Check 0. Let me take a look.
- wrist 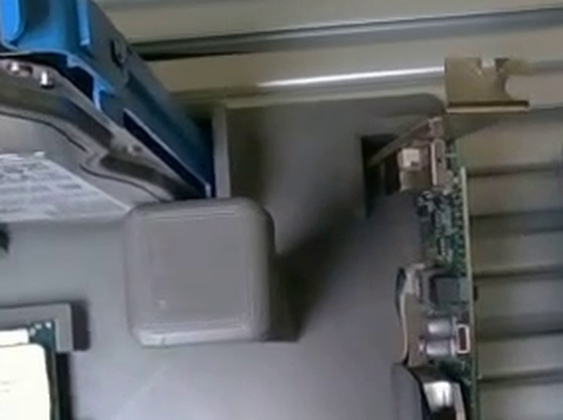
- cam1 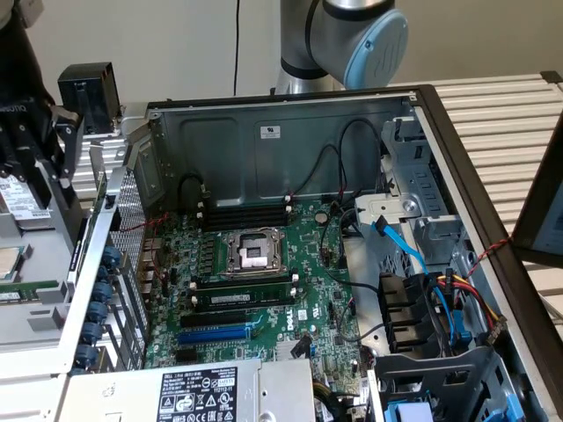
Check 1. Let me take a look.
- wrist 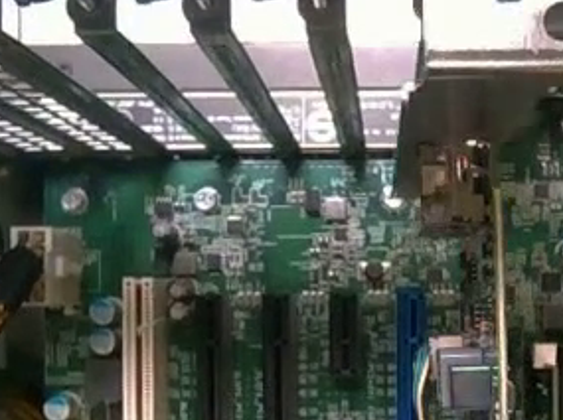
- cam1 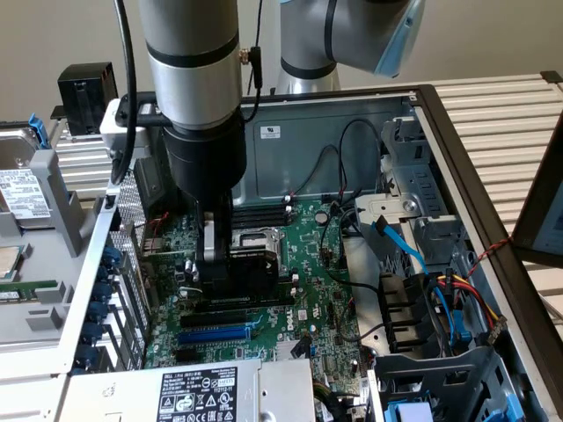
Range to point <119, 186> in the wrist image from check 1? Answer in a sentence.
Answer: Point <119, 186> in the wrist image from check 1 is at a depth of 258 mm.
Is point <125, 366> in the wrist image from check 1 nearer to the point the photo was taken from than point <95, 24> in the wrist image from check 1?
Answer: Nope
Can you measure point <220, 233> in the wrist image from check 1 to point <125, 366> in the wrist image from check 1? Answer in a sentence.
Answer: distance from point <220, 233> in the wrist image from check 1 to point <125, 366> in the wrist image from check 1 is roughly 50 mm
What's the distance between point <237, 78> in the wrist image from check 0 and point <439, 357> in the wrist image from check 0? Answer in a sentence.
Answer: The straight-line distance between point <237, 78> in the wrist image from check 0 and point <439, 357> in the wrist image from check 0 is 149 mm.
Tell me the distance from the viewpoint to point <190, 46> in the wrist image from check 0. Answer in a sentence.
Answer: Point <190, 46> in the wrist image from check 0 appears at a camera distance of 325 mm.
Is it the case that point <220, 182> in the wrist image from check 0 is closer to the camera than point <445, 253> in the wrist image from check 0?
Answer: Nope
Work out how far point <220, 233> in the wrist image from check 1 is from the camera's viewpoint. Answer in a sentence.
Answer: Along the camera's viewing axis, point <220, 233> in the wrist image from check 1 is 252 mm out.
